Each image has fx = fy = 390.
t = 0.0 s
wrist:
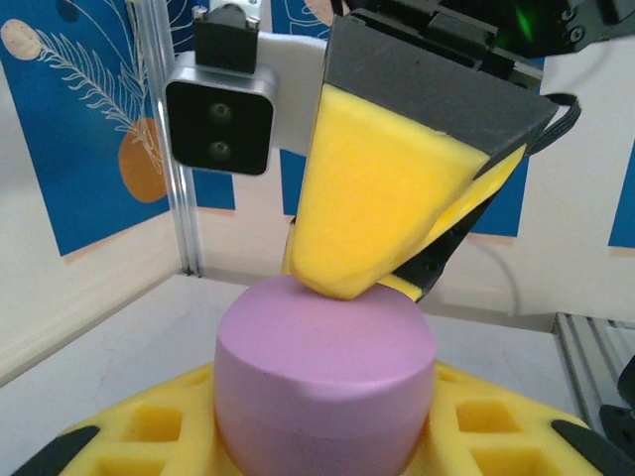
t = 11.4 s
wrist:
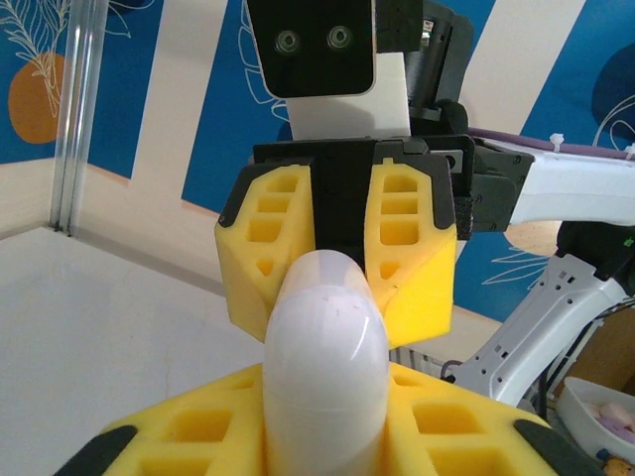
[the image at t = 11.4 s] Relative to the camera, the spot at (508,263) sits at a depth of seventy-one centimetres.
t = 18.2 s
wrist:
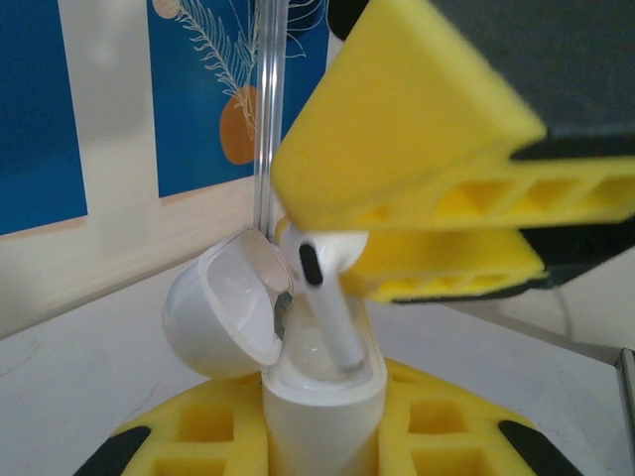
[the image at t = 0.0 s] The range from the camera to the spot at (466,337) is fifty-nine centimetres.
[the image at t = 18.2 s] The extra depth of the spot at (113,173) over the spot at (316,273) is fifty-four centimetres.
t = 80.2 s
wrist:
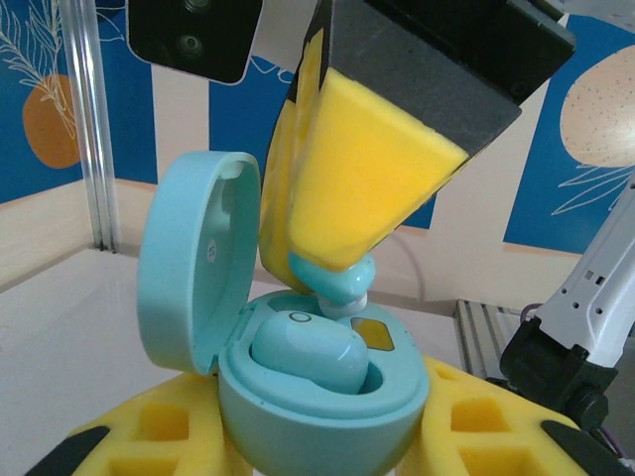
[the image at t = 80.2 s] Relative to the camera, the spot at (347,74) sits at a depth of eight centimetres.
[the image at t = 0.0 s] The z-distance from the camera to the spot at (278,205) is seventy-seven centimetres.
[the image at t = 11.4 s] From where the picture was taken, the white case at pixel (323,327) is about six centimetres away.
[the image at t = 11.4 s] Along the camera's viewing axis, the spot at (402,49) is fourteen centimetres out.
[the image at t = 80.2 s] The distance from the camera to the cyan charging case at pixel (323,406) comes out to six centimetres.
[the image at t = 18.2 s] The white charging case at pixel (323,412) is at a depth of six centimetres.
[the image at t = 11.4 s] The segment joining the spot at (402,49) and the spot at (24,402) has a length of fifty-two centimetres.
